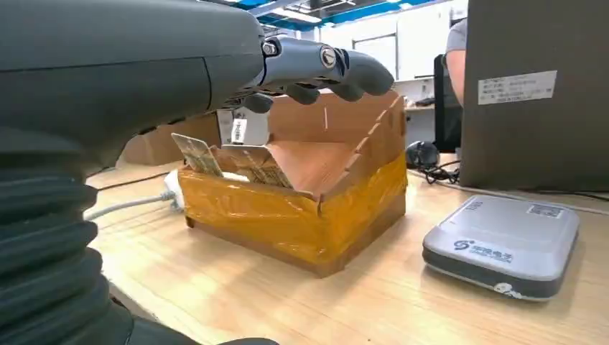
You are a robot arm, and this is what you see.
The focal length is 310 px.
Which one is more distant from the lens: the point at <444, 149> or the point at <312, 241>?
Answer: the point at <444, 149>
From the viewpoint of this shot, is the point at <313, 252> under 16 centimetres away? True or false?
Answer: false
